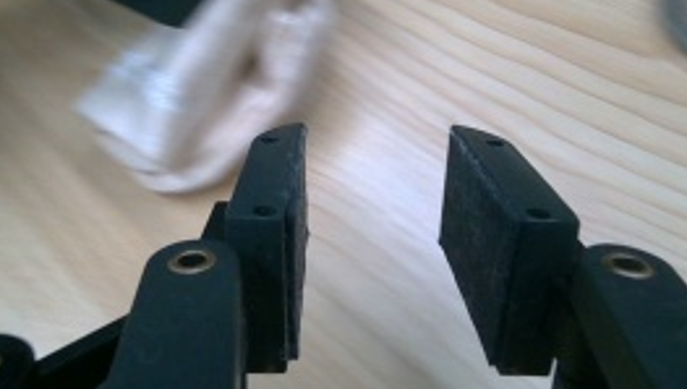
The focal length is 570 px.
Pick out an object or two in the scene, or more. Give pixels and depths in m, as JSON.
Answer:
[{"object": "cloth", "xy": [210, 77], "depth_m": 0.149}]

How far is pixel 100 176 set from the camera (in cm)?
17.0

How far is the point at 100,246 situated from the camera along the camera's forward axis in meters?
0.157

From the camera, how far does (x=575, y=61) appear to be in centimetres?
17.6

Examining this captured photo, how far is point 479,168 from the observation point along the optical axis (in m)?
0.089

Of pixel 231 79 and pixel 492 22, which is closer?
pixel 231 79

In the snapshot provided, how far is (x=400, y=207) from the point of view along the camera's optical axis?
6.09 inches

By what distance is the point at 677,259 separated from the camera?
0.141m

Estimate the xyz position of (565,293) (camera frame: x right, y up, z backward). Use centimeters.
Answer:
(2.9, -1.3, -7.7)

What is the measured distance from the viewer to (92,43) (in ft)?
0.660

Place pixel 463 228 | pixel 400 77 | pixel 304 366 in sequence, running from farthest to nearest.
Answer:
1. pixel 400 77
2. pixel 304 366
3. pixel 463 228

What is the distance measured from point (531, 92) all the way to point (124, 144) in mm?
120

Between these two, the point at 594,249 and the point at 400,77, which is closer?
the point at 594,249

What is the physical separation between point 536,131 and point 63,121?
0.149m

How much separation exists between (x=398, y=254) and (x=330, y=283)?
19mm

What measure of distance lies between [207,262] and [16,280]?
4.43 inches

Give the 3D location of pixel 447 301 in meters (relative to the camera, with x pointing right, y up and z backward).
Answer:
(0.025, -0.026, -0.140)

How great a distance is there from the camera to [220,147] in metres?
0.159
